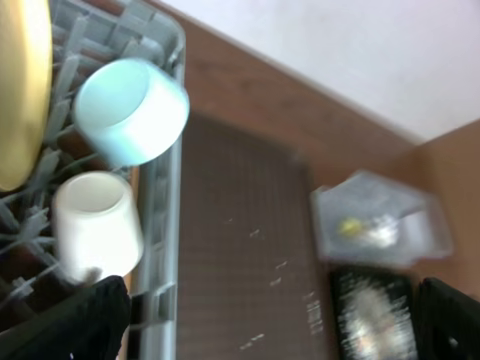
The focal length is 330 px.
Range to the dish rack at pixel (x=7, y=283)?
Approx. 290 millimeters

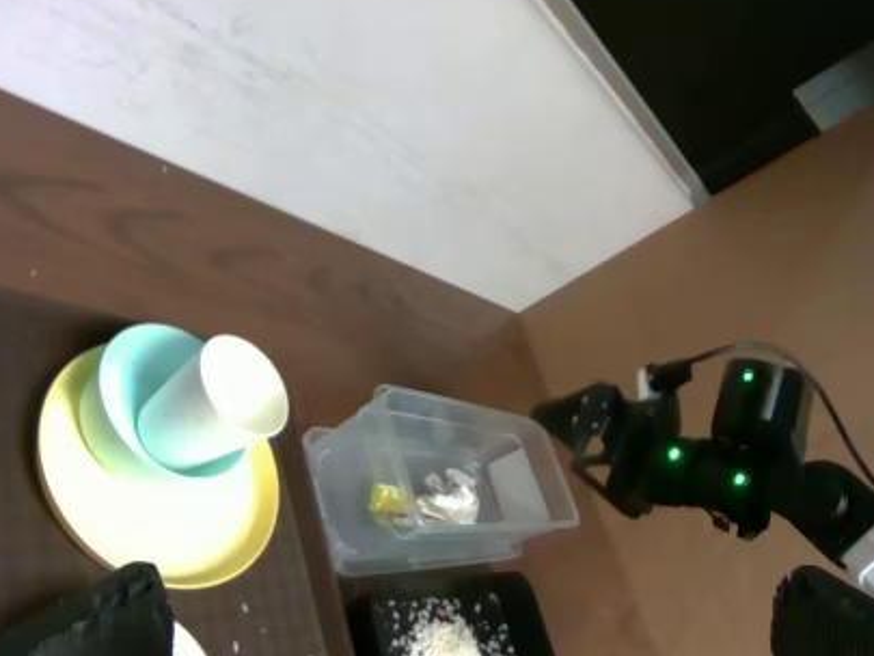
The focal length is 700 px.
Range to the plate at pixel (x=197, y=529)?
Approx. 494 millimeters

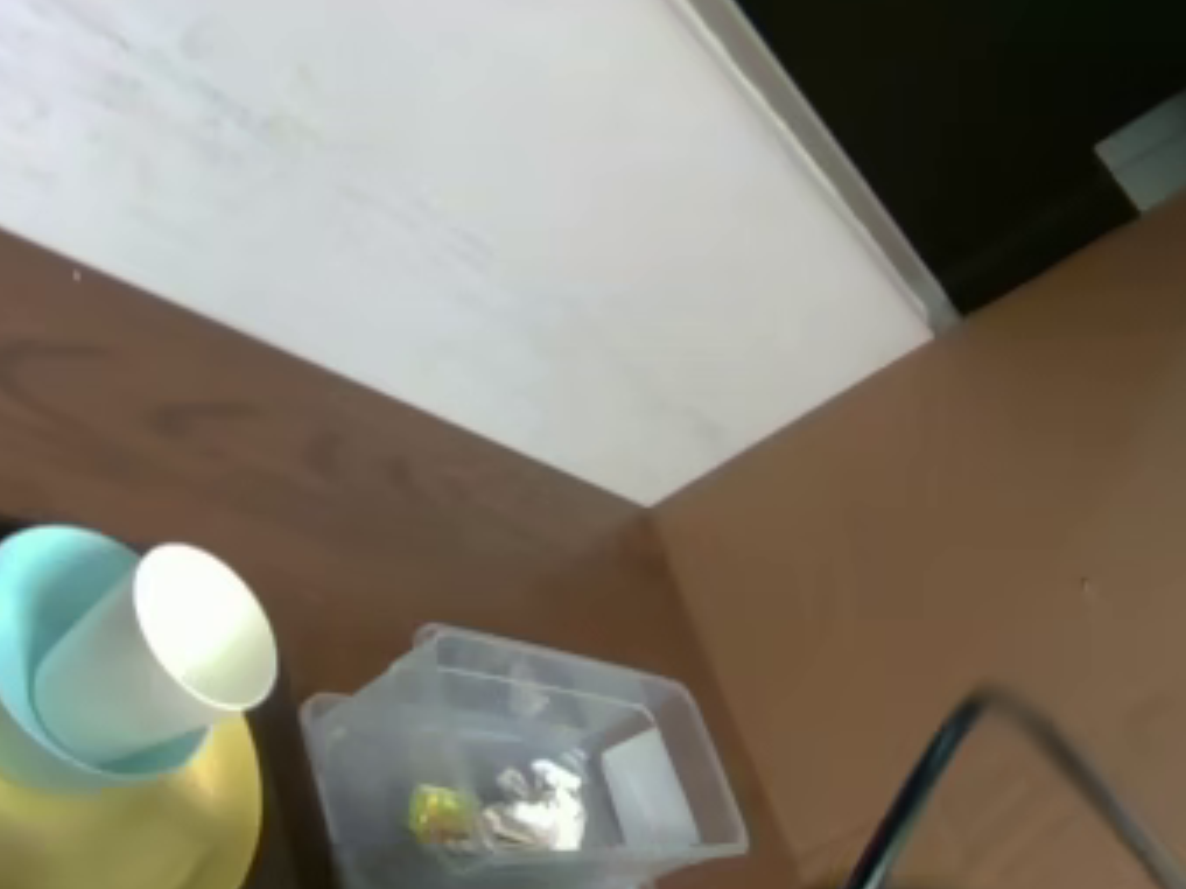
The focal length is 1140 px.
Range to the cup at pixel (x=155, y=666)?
Approx. 448 millimeters

